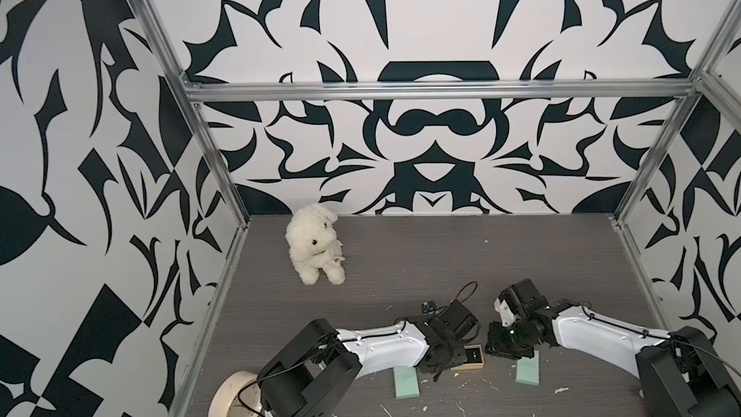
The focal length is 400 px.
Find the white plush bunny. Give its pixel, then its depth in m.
(314, 246), 0.945 m
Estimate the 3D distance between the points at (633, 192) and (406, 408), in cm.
89.4
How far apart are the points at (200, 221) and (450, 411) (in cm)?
79.0
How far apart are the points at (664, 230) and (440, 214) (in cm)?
62.2
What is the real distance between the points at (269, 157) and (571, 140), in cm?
82.5
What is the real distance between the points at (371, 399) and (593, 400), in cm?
49.3
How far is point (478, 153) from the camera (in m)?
1.112
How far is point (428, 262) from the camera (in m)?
1.128
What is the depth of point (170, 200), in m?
0.915
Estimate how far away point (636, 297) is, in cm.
107.7
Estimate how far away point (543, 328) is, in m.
0.687
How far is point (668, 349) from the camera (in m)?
0.513
